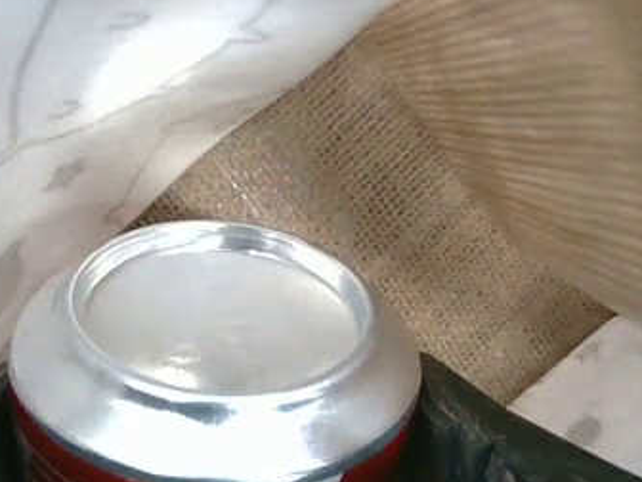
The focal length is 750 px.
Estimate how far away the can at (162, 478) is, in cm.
11.0
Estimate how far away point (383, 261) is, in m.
0.205
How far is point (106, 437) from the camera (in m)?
0.098
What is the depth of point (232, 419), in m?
0.098
